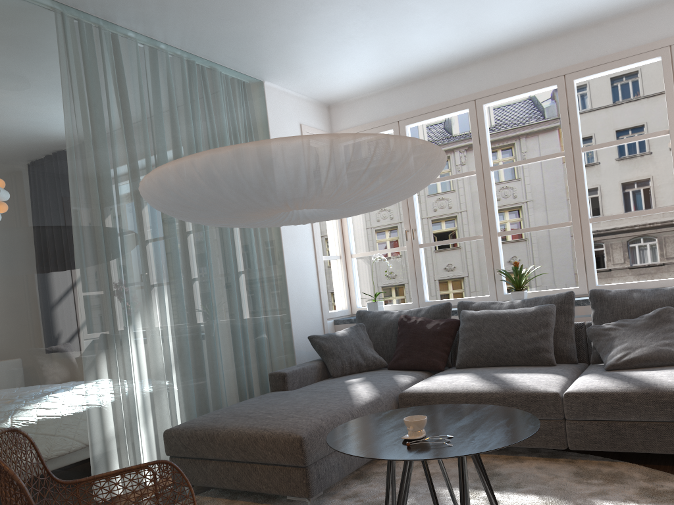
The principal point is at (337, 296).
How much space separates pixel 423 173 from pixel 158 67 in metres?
2.11

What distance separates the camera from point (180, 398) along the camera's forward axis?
3.61 m

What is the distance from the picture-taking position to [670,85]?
399 cm

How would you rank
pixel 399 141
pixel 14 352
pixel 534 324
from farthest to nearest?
1. pixel 534 324
2. pixel 14 352
3. pixel 399 141

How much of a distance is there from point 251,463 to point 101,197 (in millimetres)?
1690

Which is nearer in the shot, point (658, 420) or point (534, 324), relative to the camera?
point (658, 420)

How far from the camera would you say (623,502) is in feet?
8.26

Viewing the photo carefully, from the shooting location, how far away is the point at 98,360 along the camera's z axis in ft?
10.4

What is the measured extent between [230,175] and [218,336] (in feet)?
6.29

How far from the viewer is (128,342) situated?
3.33m

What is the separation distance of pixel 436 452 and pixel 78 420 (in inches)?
77.7

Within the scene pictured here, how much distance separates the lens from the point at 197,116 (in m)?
3.97

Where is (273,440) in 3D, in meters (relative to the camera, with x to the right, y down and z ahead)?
(-0.31, 0.70, 2.82)

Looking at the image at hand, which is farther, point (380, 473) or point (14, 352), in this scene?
point (380, 473)

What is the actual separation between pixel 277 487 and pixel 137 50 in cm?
272

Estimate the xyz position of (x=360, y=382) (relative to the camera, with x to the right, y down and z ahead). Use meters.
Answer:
(0.15, 0.57, 3.85)

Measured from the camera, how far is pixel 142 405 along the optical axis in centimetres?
337

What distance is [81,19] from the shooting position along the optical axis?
128 inches

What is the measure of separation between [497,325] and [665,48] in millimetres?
2229

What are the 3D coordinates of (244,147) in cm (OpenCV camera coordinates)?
(-34, -55, 214)

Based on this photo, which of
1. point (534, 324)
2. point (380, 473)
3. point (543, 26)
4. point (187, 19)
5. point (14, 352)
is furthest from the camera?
point (543, 26)

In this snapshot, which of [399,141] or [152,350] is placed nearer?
[399,141]

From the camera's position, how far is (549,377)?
3.34 m
